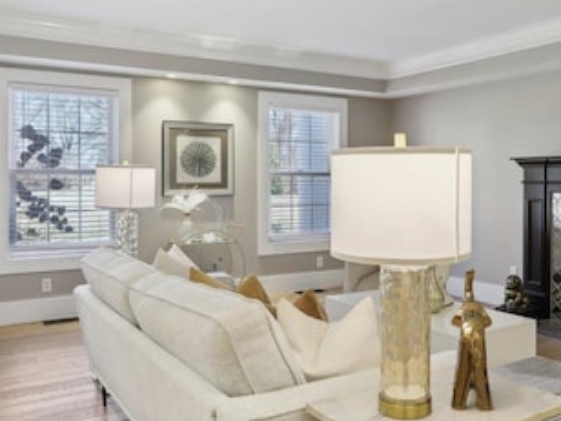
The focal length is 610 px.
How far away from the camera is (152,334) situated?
7.66 ft

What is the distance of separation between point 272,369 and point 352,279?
3.35 m

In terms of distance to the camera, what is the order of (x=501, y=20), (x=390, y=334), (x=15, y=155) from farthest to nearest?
1. (x=15, y=155)
2. (x=501, y=20)
3. (x=390, y=334)

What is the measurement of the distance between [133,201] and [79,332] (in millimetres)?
1233

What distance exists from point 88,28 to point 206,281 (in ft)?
10.0

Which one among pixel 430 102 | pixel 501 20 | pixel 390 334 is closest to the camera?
pixel 390 334

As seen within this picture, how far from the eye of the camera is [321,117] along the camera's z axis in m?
6.80

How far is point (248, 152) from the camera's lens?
6.27 m

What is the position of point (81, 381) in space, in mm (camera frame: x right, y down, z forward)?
(-1176, 1020, 3864)

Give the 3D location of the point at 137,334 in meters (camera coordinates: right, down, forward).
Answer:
(-0.54, 0.48, 2.47)

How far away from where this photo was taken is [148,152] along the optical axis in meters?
5.78

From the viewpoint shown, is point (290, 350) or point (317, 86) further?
point (317, 86)

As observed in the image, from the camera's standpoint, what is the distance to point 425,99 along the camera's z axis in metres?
6.58

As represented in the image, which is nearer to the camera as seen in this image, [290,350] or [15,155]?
[290,350]

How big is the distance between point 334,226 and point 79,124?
14.6 feet

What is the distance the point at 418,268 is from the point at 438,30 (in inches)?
149

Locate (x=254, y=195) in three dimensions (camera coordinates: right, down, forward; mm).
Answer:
(-252, -159, 6349)

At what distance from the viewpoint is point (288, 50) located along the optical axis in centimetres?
576

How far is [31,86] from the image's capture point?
534 centimetres

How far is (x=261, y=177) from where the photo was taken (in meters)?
6.34

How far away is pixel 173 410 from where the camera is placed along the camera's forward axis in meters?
2.07

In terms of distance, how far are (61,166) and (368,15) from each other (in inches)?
116
